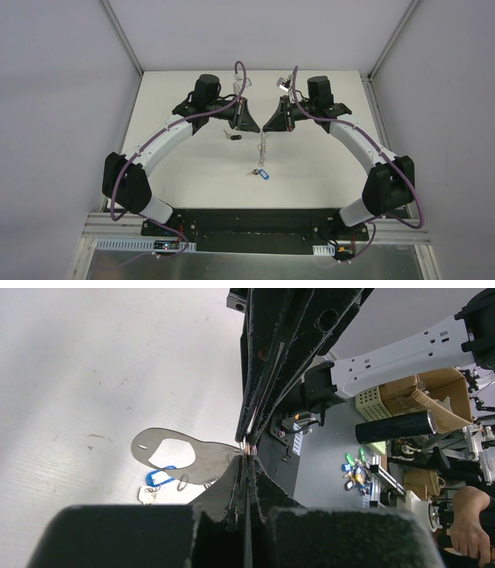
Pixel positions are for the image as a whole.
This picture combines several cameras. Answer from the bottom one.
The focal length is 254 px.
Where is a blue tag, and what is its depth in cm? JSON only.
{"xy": [157, 477], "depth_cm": 36.3}
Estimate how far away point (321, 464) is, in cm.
66.3
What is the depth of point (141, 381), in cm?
37.5
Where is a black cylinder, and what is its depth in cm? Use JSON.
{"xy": [397, 425], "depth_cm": 75.5}
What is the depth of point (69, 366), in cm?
31.5
